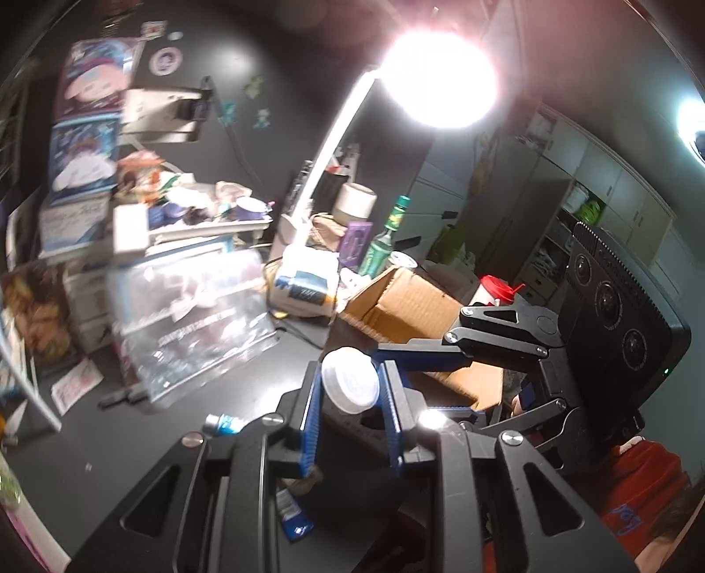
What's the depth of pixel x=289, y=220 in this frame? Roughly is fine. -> 48 centimetres
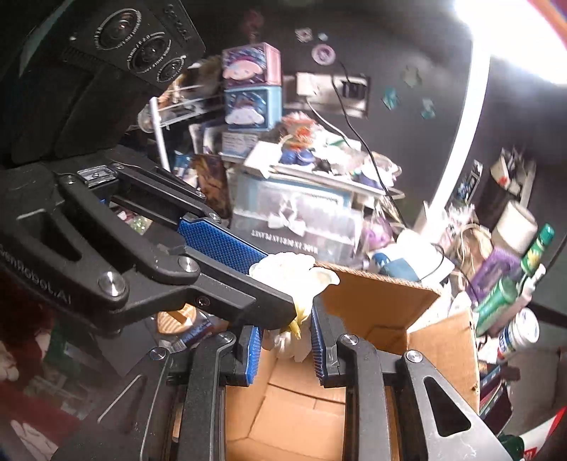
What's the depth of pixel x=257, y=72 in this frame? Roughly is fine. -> 30 centimetres
